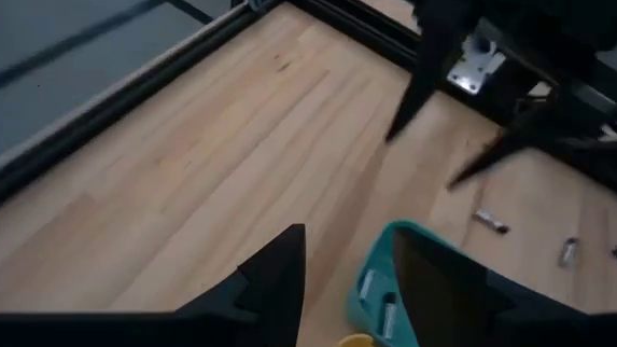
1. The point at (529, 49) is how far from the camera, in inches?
6.9 inches
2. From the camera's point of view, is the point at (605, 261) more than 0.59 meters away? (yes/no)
No
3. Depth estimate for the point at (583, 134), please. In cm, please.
16.2 centimeters
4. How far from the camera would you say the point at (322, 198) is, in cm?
37.8 centimeters
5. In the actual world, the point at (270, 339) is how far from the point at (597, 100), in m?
0.191 meters
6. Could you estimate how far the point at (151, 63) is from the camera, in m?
0.406 meters
